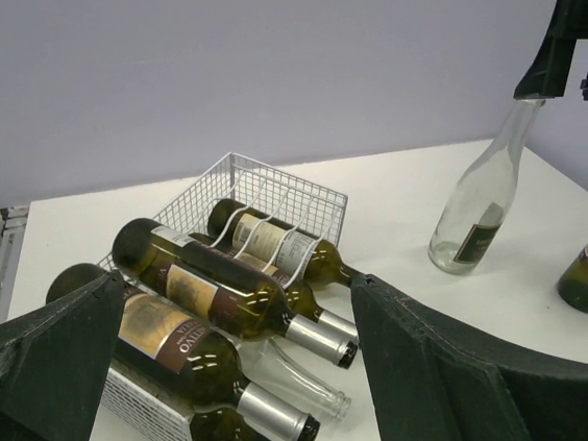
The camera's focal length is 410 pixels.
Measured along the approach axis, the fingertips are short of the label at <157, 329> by 0.086 metres.
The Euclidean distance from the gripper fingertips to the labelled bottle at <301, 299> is 0.403 metres.
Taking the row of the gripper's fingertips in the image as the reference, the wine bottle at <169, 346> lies below it.
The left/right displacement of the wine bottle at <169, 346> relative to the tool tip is 0.070 metres to the left.
